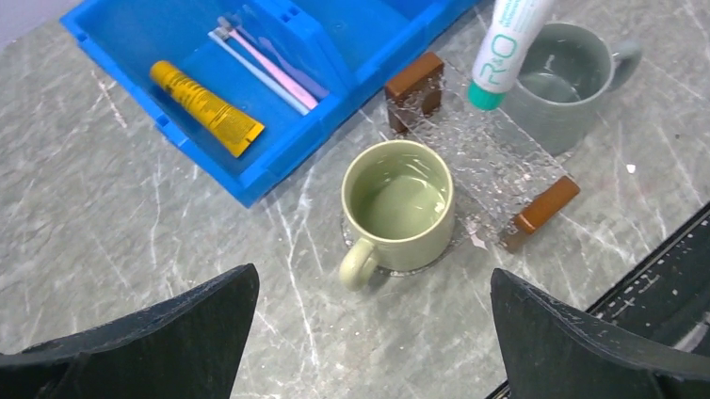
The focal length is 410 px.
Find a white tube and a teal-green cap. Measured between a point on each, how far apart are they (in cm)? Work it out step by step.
White tube: pixel (514, 41), depth ≈ 24.3 cm
Teal-green cap: pixel (486, 99), depth ≈ 28.7 cm
Difference in the image plane ≈ 2.2 cm
Depth difference = 28.7 - 24.3 = 4.4 cm
Distance = √(difference in the image plane² + depth difference²) = √(2.2² + 4.4²) = 4.9 cm
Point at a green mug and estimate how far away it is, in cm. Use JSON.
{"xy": [397, 187], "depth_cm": 42.0}
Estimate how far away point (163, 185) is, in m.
0.452
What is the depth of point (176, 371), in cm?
9.4
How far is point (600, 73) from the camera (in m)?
0.367
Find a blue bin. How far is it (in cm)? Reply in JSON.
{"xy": [350, 41], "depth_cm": 48.7}
